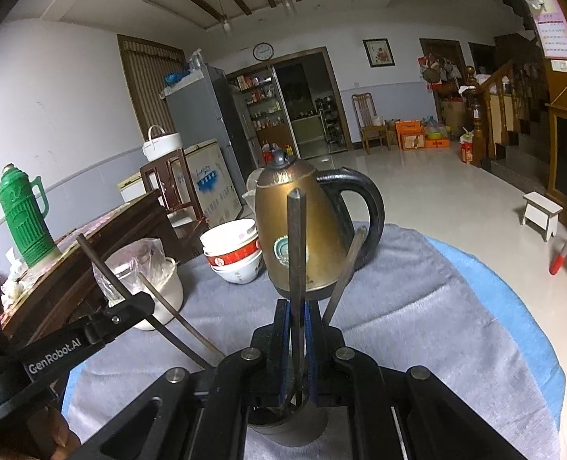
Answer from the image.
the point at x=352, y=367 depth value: 7 cm.
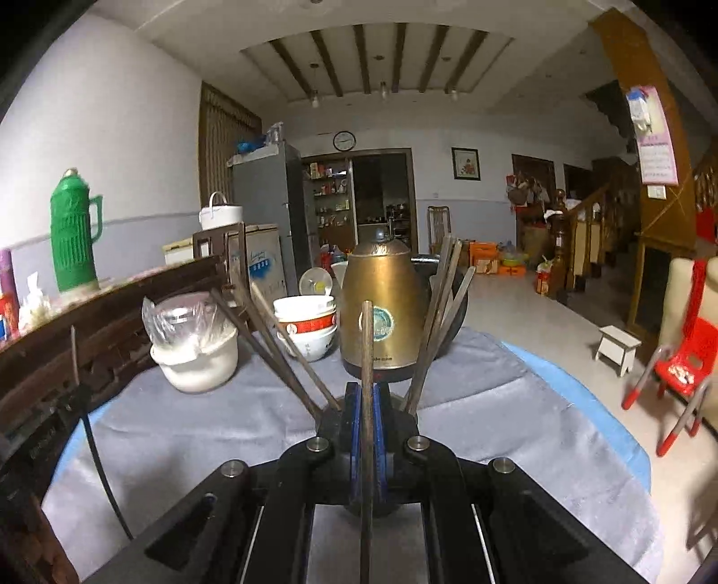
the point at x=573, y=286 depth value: 234 cm.
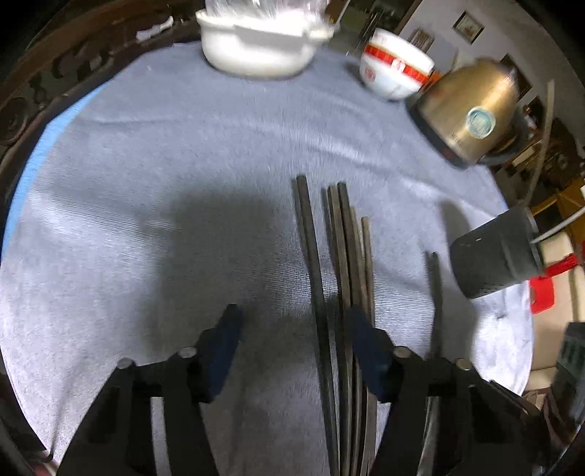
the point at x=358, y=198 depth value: 18 cm.
